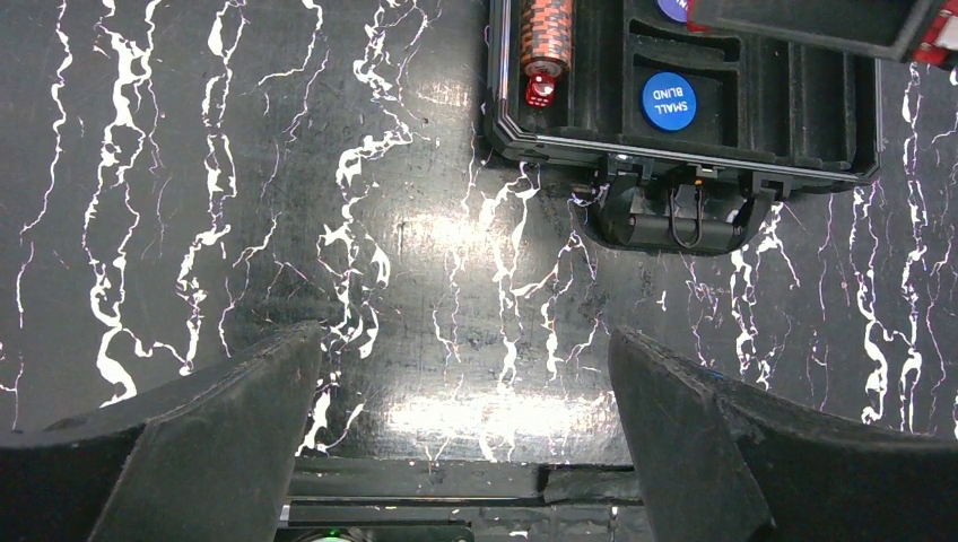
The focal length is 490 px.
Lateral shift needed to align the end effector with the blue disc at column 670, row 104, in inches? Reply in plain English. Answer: The lateral move that lines the hand up with the blue disc at column 670, row 104 is 6.5 in right.
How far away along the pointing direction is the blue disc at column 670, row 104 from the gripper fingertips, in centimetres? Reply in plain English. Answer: The forward offset of the blue disc at column 670, row 104 from the gripper's fingertips along the tool axis is 27.7 cm.
